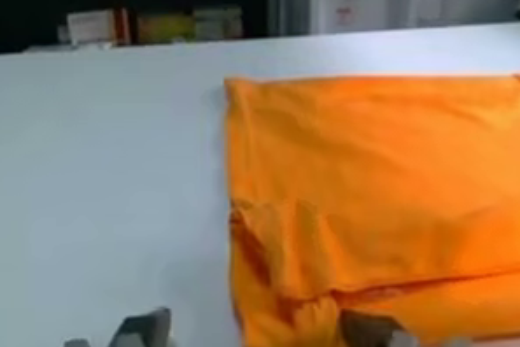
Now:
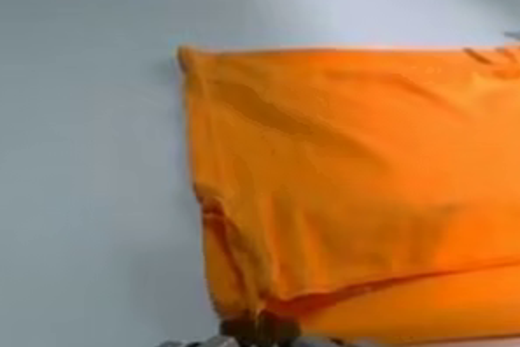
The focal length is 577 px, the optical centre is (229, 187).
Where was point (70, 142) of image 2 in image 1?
[102, 229]
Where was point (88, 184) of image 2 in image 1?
[123, 282]
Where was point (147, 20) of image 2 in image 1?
[183, 81]
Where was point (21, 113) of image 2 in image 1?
[48, 194]
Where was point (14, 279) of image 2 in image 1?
out of view
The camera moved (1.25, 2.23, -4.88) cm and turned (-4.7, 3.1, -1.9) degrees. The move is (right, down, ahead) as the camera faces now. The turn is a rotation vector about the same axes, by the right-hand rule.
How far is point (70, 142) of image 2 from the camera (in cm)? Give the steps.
Match in image 1: (102, 229)
Lens distortion: small
With the camera's turn undone = (102, 229) rotated by (4.7, -3.1, 1.9) degrees = (69, 177)
Shift in y = 177 - 142 = 35 px
Pixels from centre = 177 - 187 = -10 px
Depth = (focal length * move down - pixels from centre * move ahead) / shift = (577 * 2.23 - (-10) * (-4.88)) / 35 = (1286.71 - 48.8) / 35 = 1237.91 / 35 = 35.4 cm
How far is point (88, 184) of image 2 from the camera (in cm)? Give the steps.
Match in image 1: (123, 282)
Lens distortion: small
With the camera's turn undone = (123, 282) rotated by (4.7, -3.1, 1.9) degrees = (89, 231)
Shift in y = 231 - 184 = 47 px
Pixels from centre = 231 - 187 = 44 px
Depth = (focal length * move down - pixels from centre * move ahead) / shift = (577 * 2.23 - 44 * (-4.88)) / 47 = (1286.71 - (-214.72)) / 47 = 1501.43 / 47 = 31.9 cm
